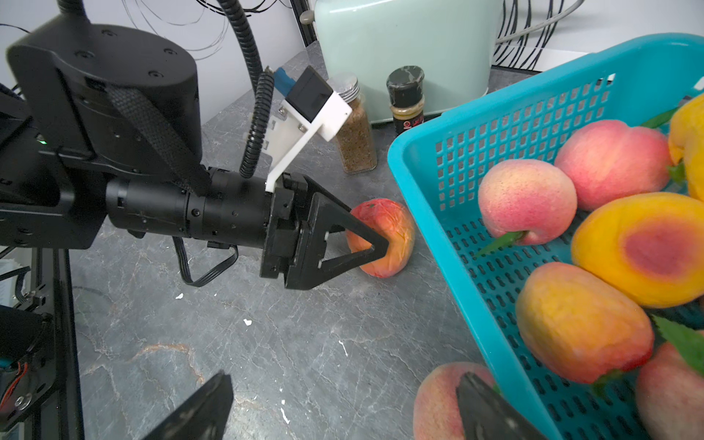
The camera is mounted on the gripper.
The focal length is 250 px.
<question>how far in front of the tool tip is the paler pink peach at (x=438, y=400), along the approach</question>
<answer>0.026 m.</answer>
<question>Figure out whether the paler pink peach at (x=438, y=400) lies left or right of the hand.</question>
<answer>Right.</answer>
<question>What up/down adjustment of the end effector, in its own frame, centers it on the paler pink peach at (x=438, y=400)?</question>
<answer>Down by 0.071 m.</answer>
